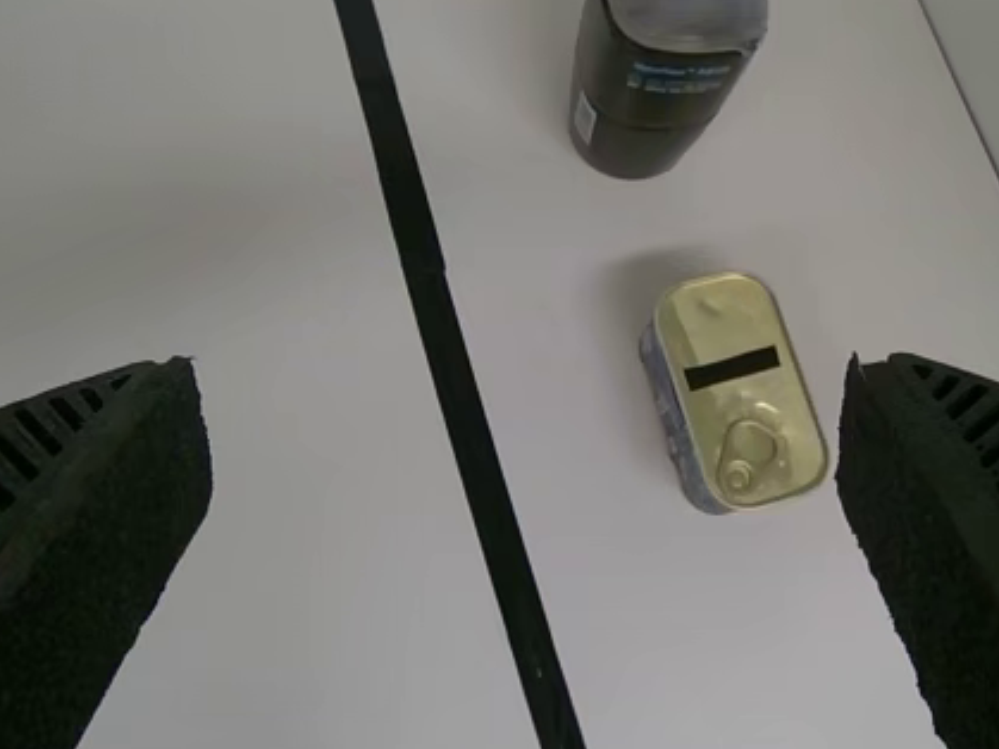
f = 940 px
What is the true 3D distance from the SPAM tin at (728, 397) to the bottle at (659, 51)? Reply in plain English.
=> Looks like 0.144 m.
From the image, estimate how long the SPAM tin at (728, 397) really is. Reply in plain English.
=> I make the SPAM tin at (728, 397) about 0.099 m.
How wide is the SPAM tin at (728, 397) where the fingers would close on it? Reply in plain English.
=> Around 0.062 m, I'd say.
